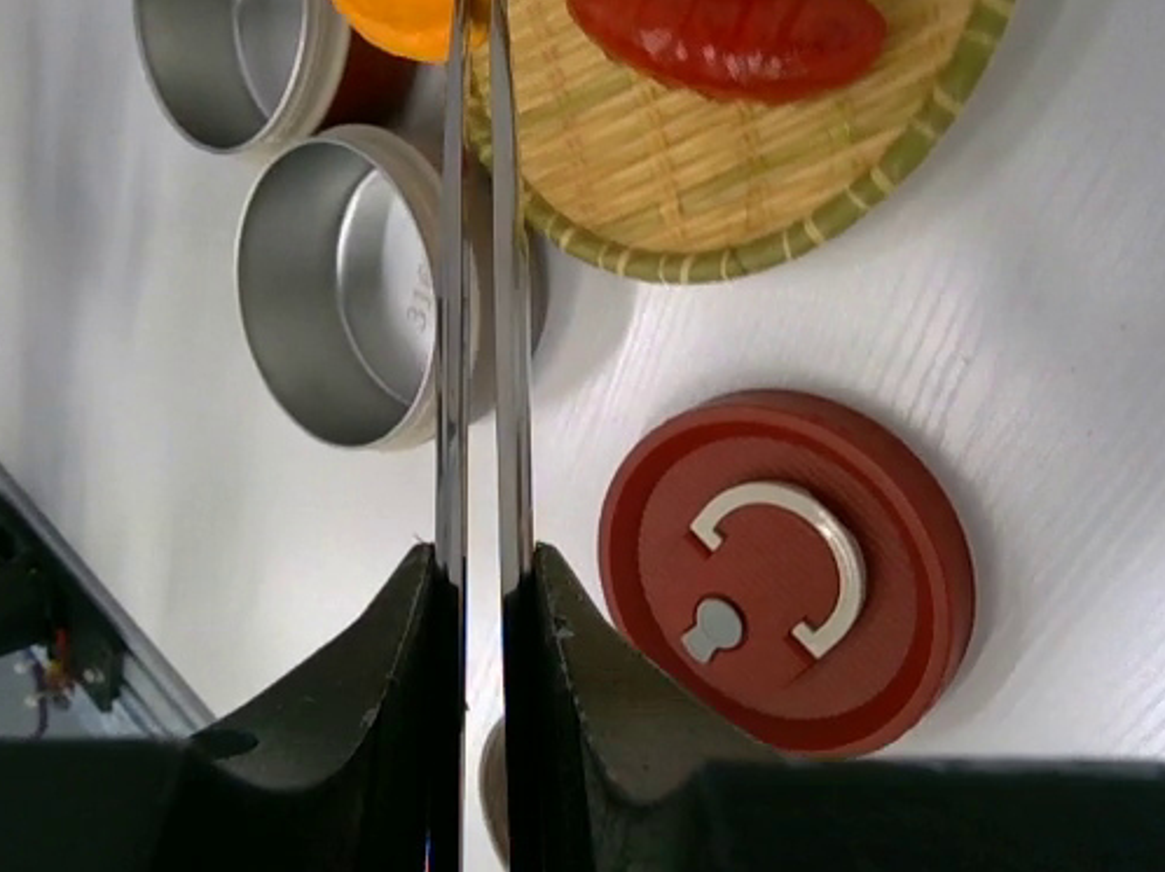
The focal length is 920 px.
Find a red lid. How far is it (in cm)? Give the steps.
Pixel: (787, 564)
Opposite edges: (637, 447), (948, 680)
Size in the image = sqrt((948 - 637)**2 + (680 - 447)**2) = 389 px
Real size ~ 11.1 cm
Depth = focal length * real size / size in the image = 920 * 11.1 / 389 = 26.3 cm
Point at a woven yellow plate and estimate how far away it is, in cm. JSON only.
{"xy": [653, 181], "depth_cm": 27.7}
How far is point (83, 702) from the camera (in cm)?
68.1
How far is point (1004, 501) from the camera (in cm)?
24.5
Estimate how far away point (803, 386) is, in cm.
27.5
